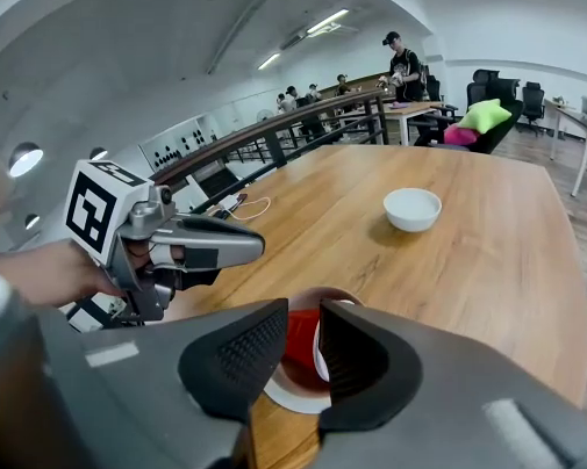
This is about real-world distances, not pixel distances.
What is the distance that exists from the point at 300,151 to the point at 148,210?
993mm

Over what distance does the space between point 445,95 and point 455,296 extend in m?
5.436

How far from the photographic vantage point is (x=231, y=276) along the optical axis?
34.3 centimetres

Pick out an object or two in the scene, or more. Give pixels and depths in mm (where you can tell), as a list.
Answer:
- saucer [294,397]
- bowl [410,209]: 287 mm

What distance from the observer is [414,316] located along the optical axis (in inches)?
7.14

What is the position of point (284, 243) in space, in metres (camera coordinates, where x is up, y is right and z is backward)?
(-0.019, -0.020, -0.373)

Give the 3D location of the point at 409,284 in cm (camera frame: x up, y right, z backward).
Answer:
(-7.4, 16.1, -21.4)

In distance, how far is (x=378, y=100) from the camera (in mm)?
1260

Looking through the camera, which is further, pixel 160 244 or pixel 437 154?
pixel 437 154

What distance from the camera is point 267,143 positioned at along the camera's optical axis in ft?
2.813

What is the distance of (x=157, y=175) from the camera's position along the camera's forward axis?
59.6 cm

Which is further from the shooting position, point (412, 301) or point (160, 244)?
point (412, 301)

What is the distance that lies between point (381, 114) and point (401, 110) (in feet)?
0.797

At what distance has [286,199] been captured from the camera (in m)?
0.528

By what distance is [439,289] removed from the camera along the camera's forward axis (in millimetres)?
189

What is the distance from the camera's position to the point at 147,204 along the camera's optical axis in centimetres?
14.3

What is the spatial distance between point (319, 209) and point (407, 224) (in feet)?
0.719

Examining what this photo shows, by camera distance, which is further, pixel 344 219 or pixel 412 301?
pixel 344 219
